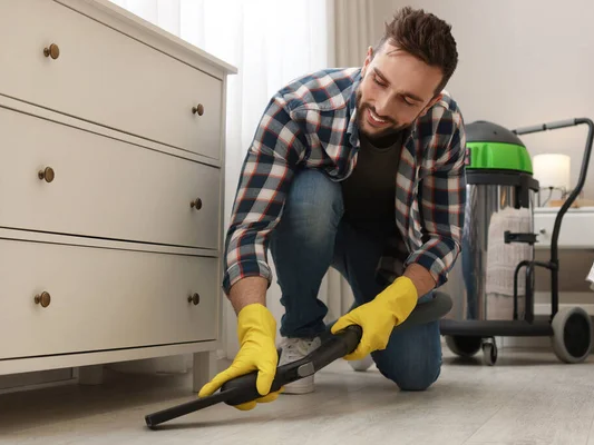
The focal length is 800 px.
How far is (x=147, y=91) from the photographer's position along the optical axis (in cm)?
153

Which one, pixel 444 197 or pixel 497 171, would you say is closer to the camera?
pixel 444 197

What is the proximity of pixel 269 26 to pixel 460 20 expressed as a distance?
1.43 m

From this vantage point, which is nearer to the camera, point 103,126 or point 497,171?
point 103,126

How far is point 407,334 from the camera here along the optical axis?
177 centimetres

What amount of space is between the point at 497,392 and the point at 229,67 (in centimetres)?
93

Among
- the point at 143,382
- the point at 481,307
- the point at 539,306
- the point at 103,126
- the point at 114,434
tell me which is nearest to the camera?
the point at 114,434

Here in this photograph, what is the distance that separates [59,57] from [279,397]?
78 centimetres

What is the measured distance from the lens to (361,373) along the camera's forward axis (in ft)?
7.11

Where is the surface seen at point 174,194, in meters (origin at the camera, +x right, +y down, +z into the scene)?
(-0.24, -0.06, 1.59)

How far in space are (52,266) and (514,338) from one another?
8.18 feet

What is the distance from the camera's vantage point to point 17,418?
1342mm

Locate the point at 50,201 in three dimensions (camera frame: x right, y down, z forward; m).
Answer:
(-0.39, -0.03, 1.27)

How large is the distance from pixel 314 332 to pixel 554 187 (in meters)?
1.96

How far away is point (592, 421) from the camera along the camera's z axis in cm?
133

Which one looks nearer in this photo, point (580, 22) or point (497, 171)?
point (497, 171)

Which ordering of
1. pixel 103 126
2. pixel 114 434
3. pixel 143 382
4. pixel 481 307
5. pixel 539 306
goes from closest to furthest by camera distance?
1. pixel 114 434
2. pixel 103 126
3. pixel 143 382
4. pixel 481 307
5. pixel 539 306

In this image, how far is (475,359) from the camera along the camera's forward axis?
105 inches

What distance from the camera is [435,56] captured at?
1361 mm

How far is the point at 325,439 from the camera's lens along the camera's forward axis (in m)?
1.15

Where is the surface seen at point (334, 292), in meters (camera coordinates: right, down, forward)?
(0.14, 0.26, 2.96)

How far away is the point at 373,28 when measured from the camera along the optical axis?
12.5 ft

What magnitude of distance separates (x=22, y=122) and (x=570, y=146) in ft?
9.12
